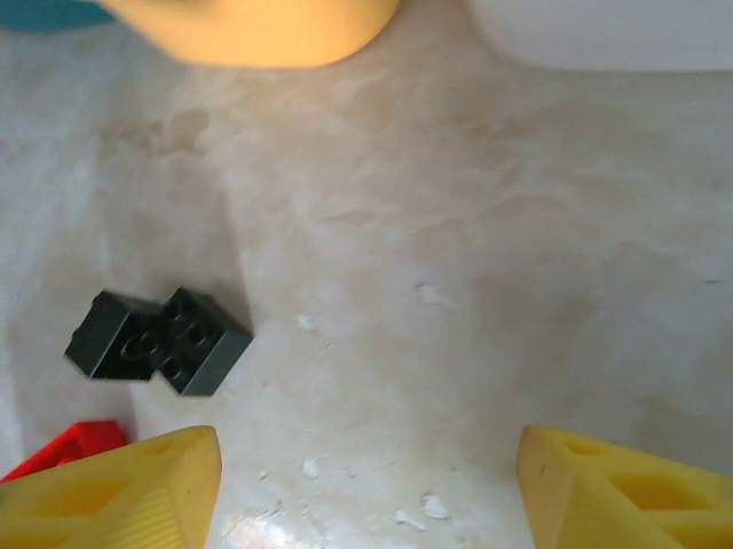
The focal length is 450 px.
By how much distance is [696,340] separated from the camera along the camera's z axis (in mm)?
136

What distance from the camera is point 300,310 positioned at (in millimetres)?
184

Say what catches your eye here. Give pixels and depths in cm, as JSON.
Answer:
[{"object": "red lego", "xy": [69, 440], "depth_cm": 18.1}, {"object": "tabletop", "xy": [458, 252], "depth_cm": 16.7}]

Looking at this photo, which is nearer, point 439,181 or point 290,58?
point 439,181

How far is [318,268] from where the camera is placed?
0.608ft

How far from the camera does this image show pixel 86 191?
245 millimetres

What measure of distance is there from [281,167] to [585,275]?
134mm

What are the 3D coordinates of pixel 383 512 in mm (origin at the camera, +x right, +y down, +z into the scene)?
(6, 81, 154)

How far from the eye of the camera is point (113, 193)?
238mm

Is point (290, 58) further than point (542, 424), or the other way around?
point (290, 58)

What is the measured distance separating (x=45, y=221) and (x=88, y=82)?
0.09 metres

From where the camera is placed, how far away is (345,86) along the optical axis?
0.20 meters

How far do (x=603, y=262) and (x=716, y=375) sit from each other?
0.150 ft

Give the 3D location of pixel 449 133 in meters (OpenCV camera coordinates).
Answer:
(0.033, -0.059, 0.180)

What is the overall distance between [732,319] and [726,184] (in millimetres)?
44

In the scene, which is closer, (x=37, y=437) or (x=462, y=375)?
(x=462, y=375)

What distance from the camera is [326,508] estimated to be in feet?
0.53

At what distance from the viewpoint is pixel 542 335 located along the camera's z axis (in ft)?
0.49
